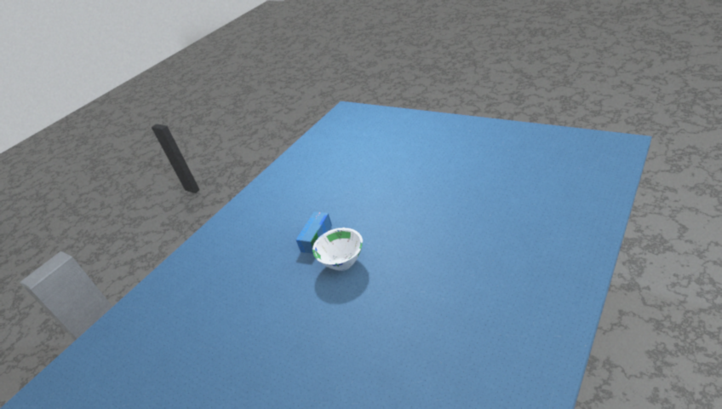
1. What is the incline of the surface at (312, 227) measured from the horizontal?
1 degree
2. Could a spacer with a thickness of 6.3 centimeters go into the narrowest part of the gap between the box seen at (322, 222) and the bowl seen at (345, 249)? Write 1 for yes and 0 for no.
0
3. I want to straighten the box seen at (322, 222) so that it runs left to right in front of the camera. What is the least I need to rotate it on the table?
69 degrees
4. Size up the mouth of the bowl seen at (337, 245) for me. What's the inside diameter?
10.2 centimeters
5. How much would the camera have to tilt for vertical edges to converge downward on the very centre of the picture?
52 degrees
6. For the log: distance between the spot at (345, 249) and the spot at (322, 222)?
9.5 centimeters
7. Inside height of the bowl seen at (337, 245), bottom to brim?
5.0 centimeters
